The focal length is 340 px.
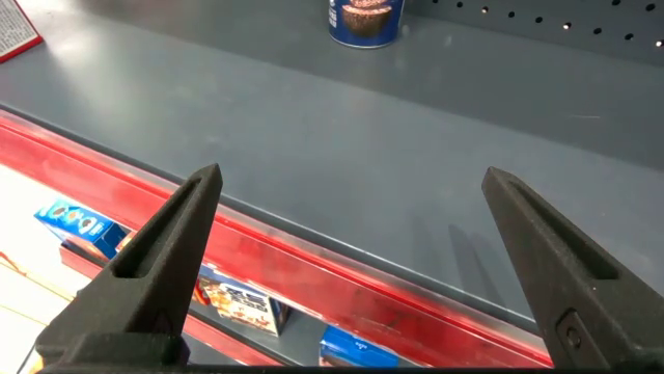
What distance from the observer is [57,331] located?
6.4cm

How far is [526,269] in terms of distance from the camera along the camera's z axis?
10.0 cm

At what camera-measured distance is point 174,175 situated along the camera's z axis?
233mm

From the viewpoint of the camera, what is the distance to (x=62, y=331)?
6.4cm

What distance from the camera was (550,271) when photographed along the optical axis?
8.8cm

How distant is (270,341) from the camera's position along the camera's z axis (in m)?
0.493
